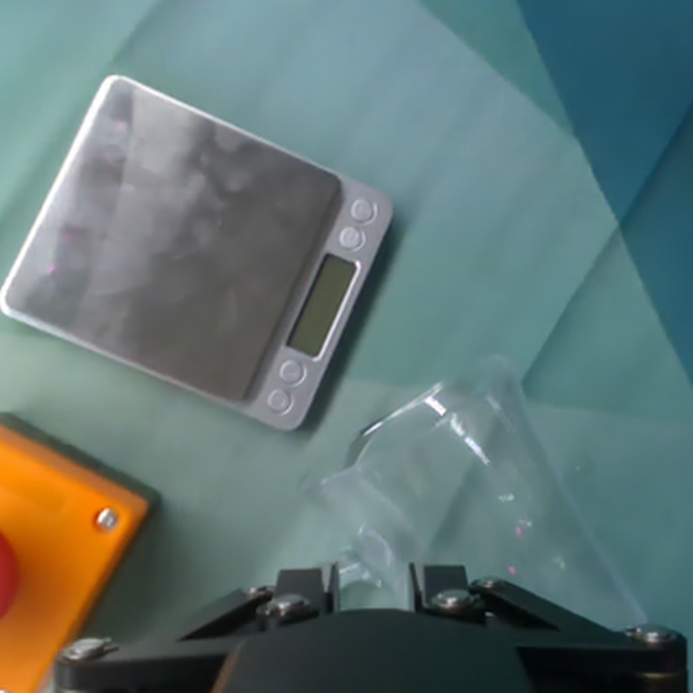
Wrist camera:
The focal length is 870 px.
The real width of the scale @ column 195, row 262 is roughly 12 centimetres.
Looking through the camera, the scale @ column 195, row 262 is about 34 centimetres away.
